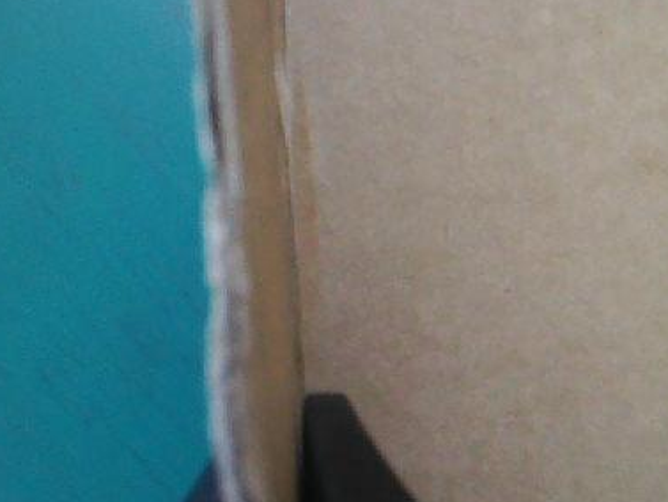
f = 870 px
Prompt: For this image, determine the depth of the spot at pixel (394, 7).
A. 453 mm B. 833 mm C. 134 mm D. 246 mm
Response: D

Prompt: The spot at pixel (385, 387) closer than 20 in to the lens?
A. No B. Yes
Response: B

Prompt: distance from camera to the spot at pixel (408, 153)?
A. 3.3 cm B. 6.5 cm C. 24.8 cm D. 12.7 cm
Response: C

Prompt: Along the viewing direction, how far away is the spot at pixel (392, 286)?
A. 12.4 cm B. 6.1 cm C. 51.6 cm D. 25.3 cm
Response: D

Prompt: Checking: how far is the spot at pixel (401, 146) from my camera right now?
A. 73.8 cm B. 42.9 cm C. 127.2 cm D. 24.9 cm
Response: D

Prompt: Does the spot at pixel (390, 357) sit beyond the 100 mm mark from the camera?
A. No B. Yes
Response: B

